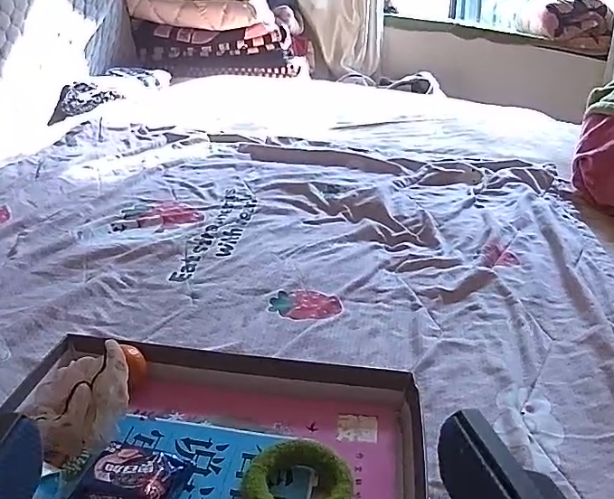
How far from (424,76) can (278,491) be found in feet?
8.156

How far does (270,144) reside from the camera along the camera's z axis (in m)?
1.020

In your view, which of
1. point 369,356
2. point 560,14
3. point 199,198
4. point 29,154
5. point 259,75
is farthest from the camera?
point 560,14

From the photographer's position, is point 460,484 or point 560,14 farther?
point 560,14

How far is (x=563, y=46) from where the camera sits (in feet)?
8.710

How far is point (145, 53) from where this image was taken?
191.6cm

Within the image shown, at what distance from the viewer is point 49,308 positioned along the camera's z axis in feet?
1.711

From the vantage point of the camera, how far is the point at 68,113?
1369 mm

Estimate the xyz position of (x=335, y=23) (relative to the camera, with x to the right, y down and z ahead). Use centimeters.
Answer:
(15.9, -109.3, 254.7)

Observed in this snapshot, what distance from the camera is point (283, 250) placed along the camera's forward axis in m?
0.680

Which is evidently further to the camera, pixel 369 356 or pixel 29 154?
pixel 29 154

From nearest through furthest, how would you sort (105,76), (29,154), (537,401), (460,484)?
(460,484), (537,401), (29,154), (105,76)

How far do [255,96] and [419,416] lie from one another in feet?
4.085

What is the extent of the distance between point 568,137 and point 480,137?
1.128 ft

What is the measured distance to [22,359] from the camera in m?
0.454

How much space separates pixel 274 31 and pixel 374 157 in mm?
1172

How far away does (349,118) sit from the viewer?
1.337m

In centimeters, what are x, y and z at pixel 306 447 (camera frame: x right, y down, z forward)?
(0.1, 13.5, 36.6)

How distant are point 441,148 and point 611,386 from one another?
738 mm

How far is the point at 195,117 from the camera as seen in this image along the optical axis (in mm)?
1240

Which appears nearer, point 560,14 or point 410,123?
point 410,123

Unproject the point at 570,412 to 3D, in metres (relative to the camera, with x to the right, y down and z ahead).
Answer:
(0.239, 0.142, 0.444)

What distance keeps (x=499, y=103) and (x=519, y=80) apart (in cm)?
17.3
